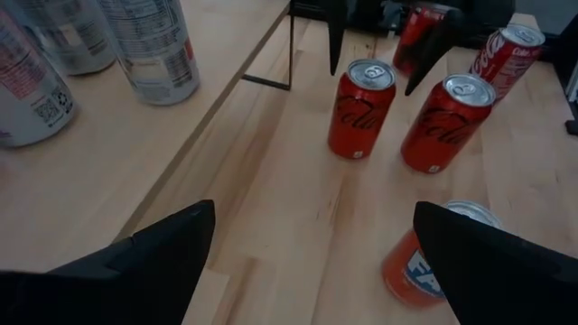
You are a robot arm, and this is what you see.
[request] Is a rightward sweep from the image centre the one that risks meeting the tall can located at column 412, row 284?
[reply] Yes.
[request] The tall can located at column 412, row 284 never gets reached by a sideways scan starting at the image centre if the scan goes which way, left or right?
[reply] Left.
